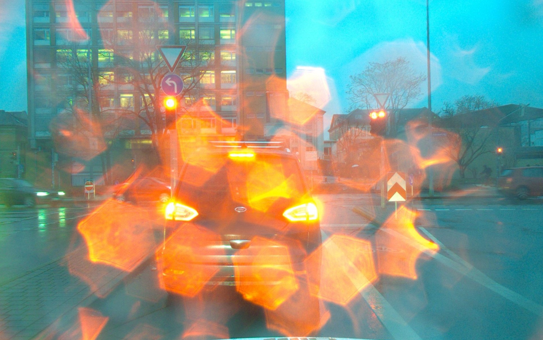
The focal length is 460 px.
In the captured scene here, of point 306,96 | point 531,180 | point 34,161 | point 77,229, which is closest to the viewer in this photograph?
point 306,96

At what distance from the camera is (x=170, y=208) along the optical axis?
4825 mm

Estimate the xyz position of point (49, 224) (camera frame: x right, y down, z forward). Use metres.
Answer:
(-13.24, 3.06, 27.52)

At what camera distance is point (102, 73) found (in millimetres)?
12023

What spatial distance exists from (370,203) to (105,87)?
7.65 m

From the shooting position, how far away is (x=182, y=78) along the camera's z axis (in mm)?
12554

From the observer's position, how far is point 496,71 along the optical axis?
37.7 ft

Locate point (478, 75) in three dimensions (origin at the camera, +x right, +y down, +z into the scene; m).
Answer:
(5.30, -2.30, 11.70)

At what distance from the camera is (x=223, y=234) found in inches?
184

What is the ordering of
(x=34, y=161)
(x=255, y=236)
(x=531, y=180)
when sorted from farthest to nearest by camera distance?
(x=34, y=161)
(x=531, y=180)
(x=255, y=236)

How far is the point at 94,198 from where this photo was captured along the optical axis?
28.5 meters

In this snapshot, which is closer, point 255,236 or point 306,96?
point 255,236

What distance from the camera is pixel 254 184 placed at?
4.69 m

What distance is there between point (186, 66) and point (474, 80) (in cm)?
761

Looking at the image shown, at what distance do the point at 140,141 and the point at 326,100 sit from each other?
6521 mm

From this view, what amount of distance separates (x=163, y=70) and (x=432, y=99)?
28.3 ft

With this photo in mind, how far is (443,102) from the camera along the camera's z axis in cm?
1207

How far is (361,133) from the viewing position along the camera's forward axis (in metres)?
12.6

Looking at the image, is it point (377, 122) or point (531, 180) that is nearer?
point (377, 122)

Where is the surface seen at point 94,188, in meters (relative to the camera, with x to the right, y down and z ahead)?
(-10.92, 1.08, 28.52)

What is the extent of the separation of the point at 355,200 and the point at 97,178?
2068 cm

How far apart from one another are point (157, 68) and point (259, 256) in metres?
9.01
